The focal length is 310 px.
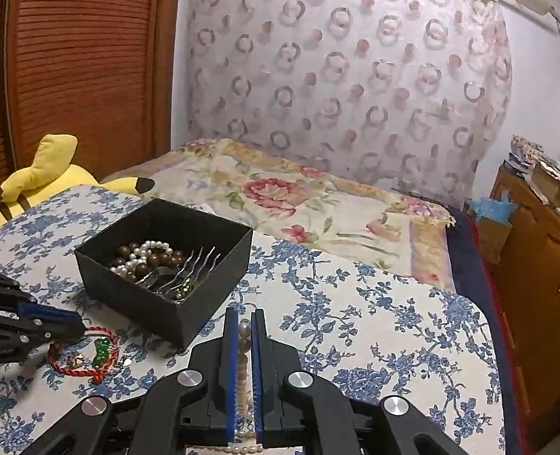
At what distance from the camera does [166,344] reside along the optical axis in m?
0.24

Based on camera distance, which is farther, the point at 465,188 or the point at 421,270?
the point at 465,188

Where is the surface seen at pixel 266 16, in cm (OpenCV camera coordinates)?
(-4.9, -146.2, 175.9)

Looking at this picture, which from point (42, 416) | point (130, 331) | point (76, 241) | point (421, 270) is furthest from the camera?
point (421, 270)

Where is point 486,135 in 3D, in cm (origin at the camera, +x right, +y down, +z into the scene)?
(141.5, -63.3, 166.2)

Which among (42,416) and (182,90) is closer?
(42,416)

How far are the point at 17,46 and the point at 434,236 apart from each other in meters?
1.57

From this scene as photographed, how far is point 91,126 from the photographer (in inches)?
37.77

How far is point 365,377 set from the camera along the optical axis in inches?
9.36

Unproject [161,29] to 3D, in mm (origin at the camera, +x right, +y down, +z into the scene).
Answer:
(-509, -927, 1118)

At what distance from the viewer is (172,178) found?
3.605 ft

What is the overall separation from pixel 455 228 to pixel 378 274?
103.1 centimetres

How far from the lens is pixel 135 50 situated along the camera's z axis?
104.1 cm

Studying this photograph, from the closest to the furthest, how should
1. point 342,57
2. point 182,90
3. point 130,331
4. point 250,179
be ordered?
point 130,331
point 250,179
point 342,57
point 182,90

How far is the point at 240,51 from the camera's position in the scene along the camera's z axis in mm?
1922

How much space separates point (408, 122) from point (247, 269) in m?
1.91

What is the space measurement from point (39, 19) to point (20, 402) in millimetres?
1025

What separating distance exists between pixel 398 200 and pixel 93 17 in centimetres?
145.7

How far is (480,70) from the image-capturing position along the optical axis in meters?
1.50

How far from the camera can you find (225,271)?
269mm

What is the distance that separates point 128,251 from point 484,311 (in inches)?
36.59

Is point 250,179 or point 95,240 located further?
point 250,179

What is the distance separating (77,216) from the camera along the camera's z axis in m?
0.38
